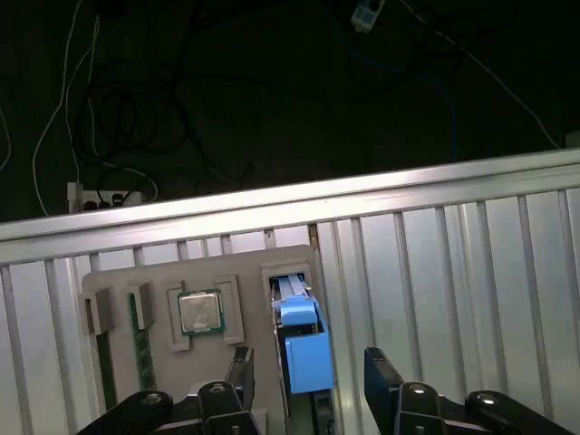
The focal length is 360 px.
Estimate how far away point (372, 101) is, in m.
1.181
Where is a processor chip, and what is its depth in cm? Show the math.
Pixel: (200, 307)
Edges: (198, 292), (203, 332)
Size in pixels = √((203 - 198)² + (332 - 292)²) = 40 px
Real size ≈ 3.5 cm
Distance = focal length · real size / size in pixels = 360 · 3.5 / 40 = 31.5 cm
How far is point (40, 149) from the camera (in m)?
1.157
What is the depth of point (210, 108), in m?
1.161
